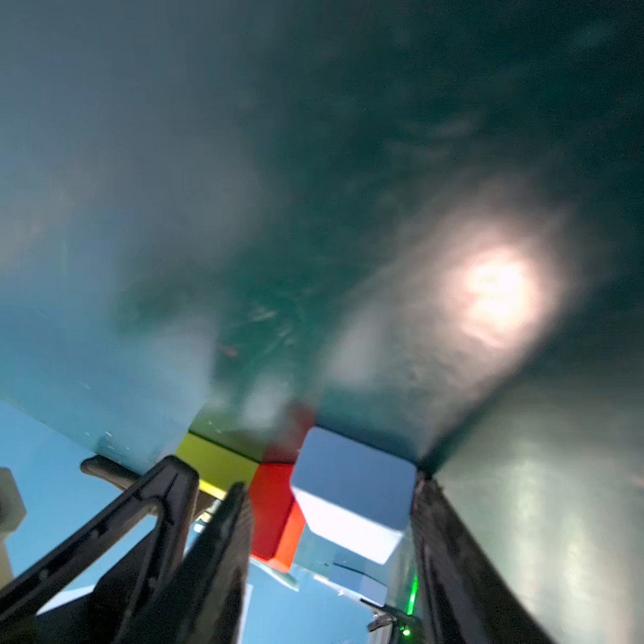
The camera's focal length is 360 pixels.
the red block lateral position vs fingertips: Left: 1.9 cm
fingertips to the red block along approach axis: 2.5 cm
